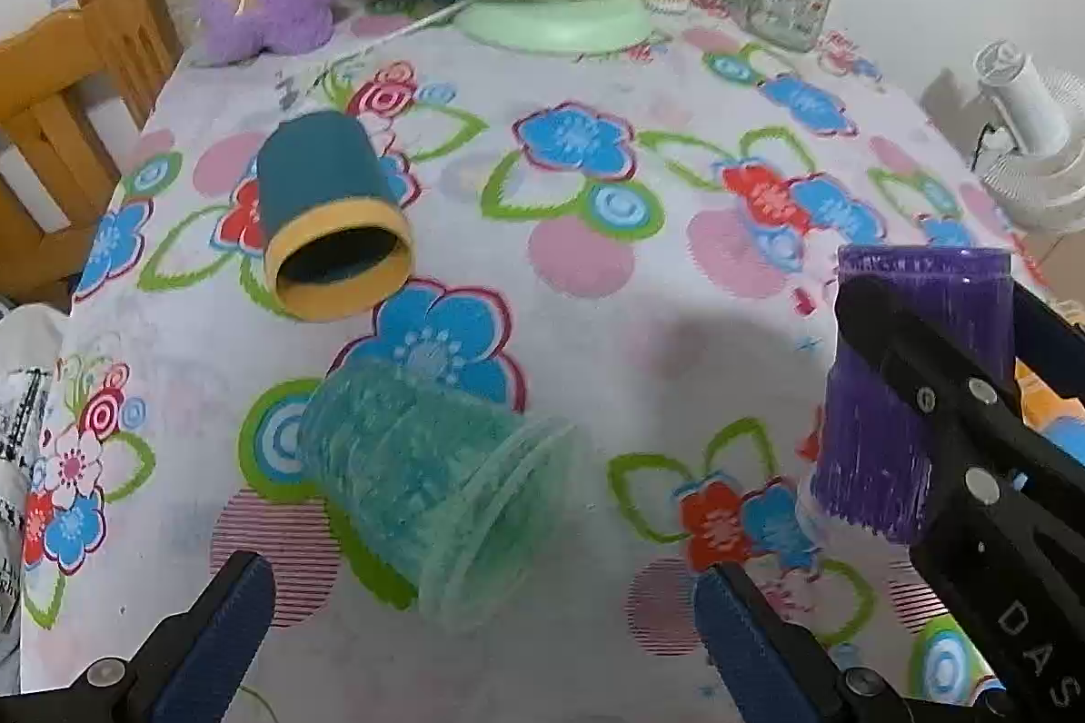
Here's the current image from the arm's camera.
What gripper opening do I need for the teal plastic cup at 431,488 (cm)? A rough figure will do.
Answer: Probably around 6 cm.
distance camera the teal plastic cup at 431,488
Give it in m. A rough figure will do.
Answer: I'd say 0.15 m.
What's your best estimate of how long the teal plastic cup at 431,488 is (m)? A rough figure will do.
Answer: Estimated 0.10 m.
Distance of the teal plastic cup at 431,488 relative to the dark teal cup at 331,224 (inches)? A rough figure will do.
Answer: Approximately 5 in.
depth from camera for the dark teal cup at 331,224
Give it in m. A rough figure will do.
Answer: About 0.21 m from the camera.
